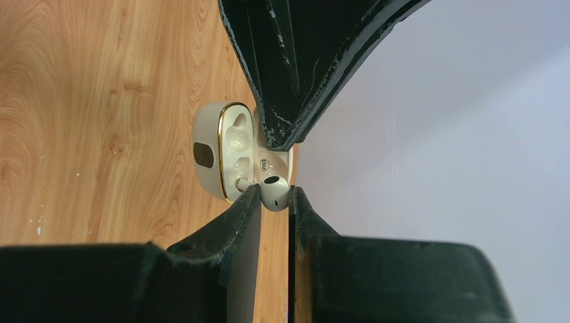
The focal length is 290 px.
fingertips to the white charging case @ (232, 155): 28 mm
